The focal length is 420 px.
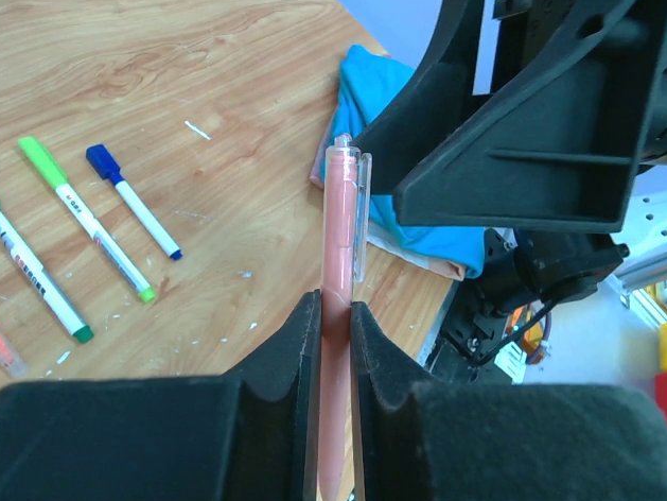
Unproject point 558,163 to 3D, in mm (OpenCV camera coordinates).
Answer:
(76, -29, 139)

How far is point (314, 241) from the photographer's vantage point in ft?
1.288

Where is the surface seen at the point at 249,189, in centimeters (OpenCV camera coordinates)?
(-7.6, -5.5, 38.0)

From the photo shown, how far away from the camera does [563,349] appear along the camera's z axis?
526 millimetres

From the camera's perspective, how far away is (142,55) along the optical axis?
38.4cm

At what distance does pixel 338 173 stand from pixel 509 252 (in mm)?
372

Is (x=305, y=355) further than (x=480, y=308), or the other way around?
(x=480, y=308)

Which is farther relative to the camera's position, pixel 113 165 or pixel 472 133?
pixel 113 165

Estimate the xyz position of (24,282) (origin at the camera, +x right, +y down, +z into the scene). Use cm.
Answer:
(-19.2, 2.0, 25.7)

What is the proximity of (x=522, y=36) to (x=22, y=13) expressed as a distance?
38.3cm

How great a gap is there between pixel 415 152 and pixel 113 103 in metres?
0.281

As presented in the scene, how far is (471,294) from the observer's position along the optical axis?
0.463 m

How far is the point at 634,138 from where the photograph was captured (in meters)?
0.131

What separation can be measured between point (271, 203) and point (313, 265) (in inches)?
2.75

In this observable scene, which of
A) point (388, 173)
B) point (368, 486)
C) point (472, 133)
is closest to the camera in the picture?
point (368, 486)

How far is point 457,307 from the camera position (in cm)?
44.6

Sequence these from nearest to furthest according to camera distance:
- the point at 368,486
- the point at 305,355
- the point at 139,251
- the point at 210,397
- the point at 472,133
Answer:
the point at 210,397 → the point at 368,486 → the point at 305,355 → the point at 472,133 → the point at 139,251

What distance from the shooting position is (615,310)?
65.2 centimetres

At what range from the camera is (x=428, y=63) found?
18.4cm

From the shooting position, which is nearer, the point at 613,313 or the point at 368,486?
the point at 368,486

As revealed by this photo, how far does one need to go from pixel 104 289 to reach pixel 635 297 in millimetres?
810

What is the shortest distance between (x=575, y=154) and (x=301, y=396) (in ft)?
0.389

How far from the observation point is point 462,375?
41.2 cm
